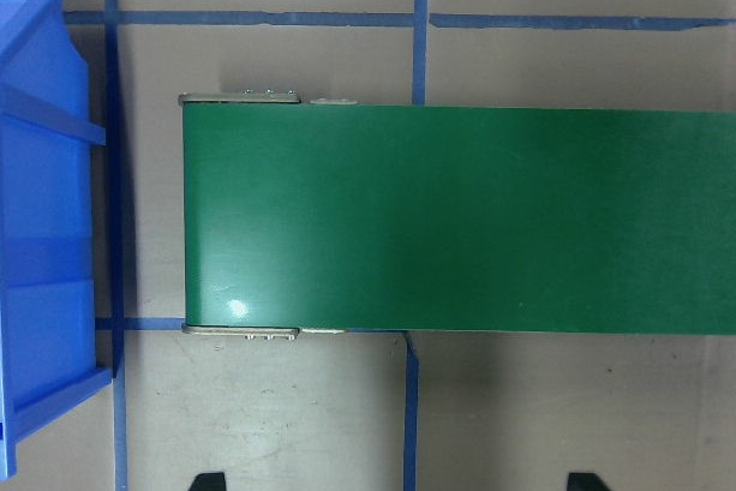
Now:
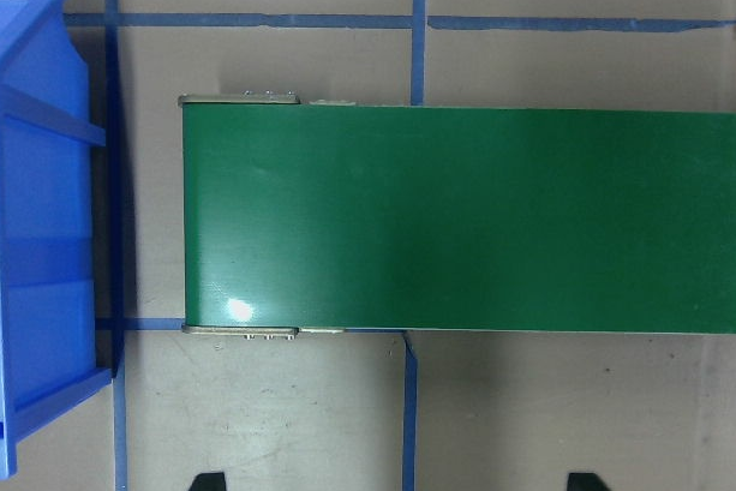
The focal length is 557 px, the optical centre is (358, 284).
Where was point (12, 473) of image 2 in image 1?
[12, 474]
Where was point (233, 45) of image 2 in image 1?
[233, 43]
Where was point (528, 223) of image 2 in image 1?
[531, 224]
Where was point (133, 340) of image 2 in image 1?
[134, 340]
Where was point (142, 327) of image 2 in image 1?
[142, 327]
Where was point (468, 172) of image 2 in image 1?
[470, 171]
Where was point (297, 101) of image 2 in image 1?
[297, 100]
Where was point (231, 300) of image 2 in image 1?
[231, 300]
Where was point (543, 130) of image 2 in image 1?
[545, 129]
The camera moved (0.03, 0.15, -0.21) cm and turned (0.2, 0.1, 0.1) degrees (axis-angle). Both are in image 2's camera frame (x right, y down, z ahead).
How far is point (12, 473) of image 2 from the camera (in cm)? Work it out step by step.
Same point in image 1: (12, 474)
Lens distortion: small
Corrected for the turn = (12, 474) rotated by (-0.2, -0.1, -0.1) degrees = (11, 477)
Disparity in y = 477 - 473 = 4 px, too small to triangulate
Estimated depth ≈ 32.4 cm
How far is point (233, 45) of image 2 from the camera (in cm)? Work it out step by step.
Same point in image 1: (233, 43)
Lens distortion: small
Corrected for the turn = (233, 43) rotated by (-0.2, -0.1, -0.1) degrees = (232, 45)
Disparity in x = 232 - 233 = -1 px, too small to triangulate
Estimated depth ≈ 43.5 cm
